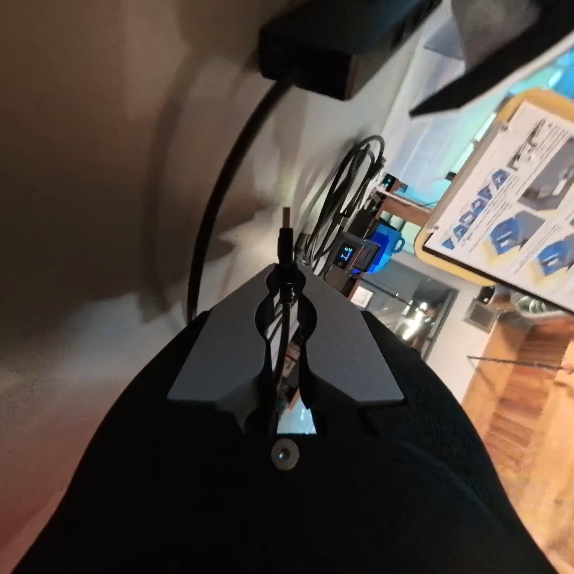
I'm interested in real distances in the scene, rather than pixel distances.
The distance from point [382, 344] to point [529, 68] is 6.8 inches.
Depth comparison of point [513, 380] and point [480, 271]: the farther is point [513, 380].
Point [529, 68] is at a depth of 5.0 inches.
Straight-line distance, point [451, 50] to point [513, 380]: 180.7 inches.
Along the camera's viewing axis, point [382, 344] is 3.2 inches out.
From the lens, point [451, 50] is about 9.5 inches away.
